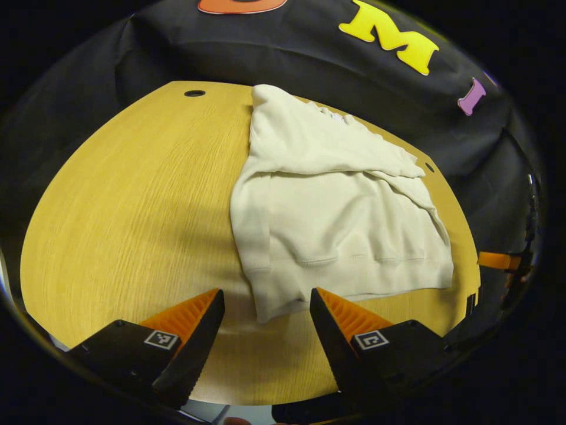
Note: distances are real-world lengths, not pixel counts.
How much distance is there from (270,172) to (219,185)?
63 mm

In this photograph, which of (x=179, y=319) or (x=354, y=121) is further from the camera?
(x=354, y=121)

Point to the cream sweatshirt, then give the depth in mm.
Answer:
[332,219], 212 mm

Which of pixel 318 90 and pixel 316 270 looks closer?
pixel 316 270

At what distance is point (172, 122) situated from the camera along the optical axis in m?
0.25

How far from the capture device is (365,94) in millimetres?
459

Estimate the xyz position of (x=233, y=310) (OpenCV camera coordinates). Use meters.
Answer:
(-0.041, 0.095, 0.137)

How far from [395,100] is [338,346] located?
743 millimetres

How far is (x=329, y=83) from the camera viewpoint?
0.44 metres

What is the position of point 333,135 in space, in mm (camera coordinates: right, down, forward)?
(99, -167, 324)

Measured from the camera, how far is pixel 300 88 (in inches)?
18.20

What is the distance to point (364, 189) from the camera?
10.20 inches

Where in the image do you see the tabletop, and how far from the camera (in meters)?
(132, 207), 0.154 meters

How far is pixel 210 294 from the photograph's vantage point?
12.3cm

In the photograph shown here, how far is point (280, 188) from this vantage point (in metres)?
0.22

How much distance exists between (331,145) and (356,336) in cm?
29.6

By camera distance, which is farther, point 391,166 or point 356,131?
point 356,131

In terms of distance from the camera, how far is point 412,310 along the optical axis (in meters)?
0.18

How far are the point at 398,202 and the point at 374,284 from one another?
0.16 metres
